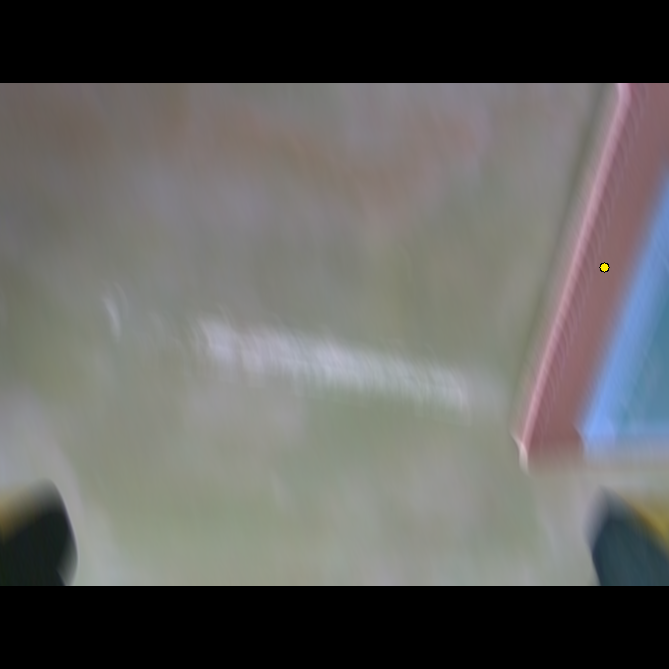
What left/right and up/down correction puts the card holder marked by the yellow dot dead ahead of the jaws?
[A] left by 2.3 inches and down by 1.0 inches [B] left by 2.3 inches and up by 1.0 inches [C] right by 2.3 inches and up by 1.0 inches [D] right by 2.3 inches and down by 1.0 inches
C
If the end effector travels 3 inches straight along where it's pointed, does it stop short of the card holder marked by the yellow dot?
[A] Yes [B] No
B
